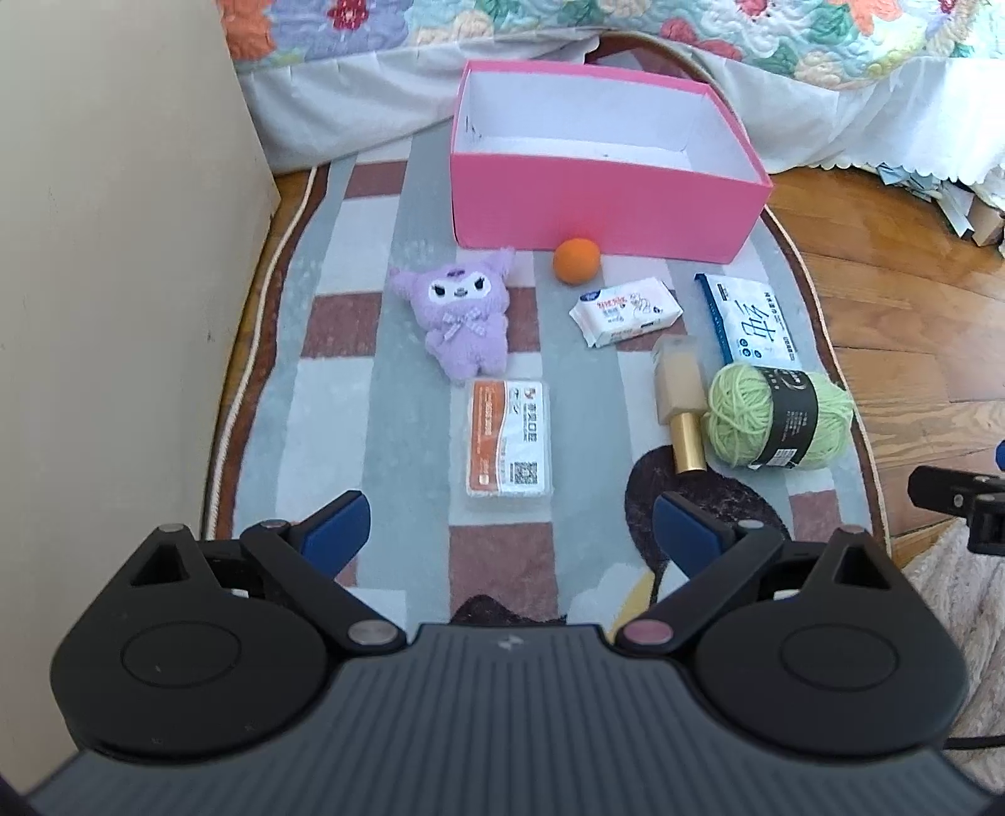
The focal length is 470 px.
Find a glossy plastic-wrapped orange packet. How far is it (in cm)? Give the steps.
Pixel: (510, 440)
Edge pixels: (468, 437), (548, 439)
Apparent span = sqrt((548 - 468)**2 + (439 - 437)**2) = 80 px
Physical span ~ 5.4 cm
Distance from the camera = focal length * physical span / apparent span = 470 * 5.4 / 80 = 31.7 cm
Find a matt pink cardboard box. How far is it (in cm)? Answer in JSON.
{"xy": [603, 208], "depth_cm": 38.6}
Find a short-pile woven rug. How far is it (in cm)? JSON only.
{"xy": [402, 390], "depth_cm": 36.7}
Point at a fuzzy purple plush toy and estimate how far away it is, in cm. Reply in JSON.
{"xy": [462, 314], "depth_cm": 35.9}
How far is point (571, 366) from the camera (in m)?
0.382
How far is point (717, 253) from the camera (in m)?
0.432
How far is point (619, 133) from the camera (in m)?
0.518
